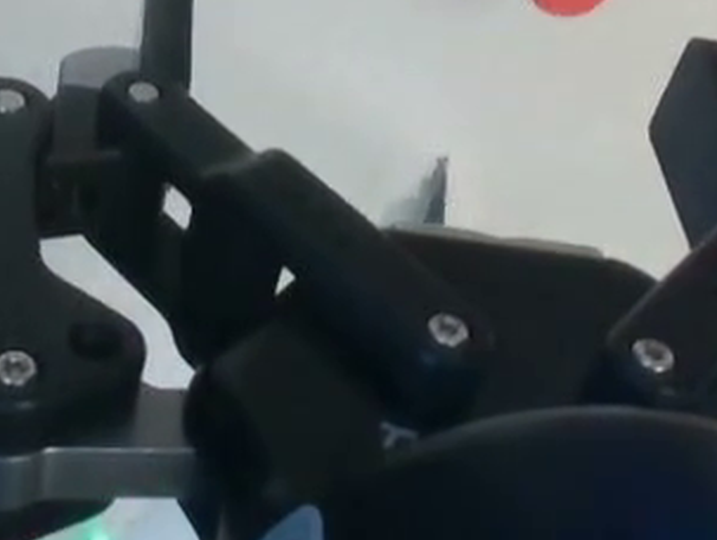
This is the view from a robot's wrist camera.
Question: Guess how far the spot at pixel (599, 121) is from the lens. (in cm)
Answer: 61 cm.

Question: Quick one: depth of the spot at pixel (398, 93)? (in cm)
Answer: 59 cm.

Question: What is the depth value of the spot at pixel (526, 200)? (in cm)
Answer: 64 cm.

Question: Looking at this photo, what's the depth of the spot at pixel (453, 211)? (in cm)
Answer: 63 cm.

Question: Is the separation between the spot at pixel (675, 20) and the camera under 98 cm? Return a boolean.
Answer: True

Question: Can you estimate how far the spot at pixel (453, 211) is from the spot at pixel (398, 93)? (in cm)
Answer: 7 cm.

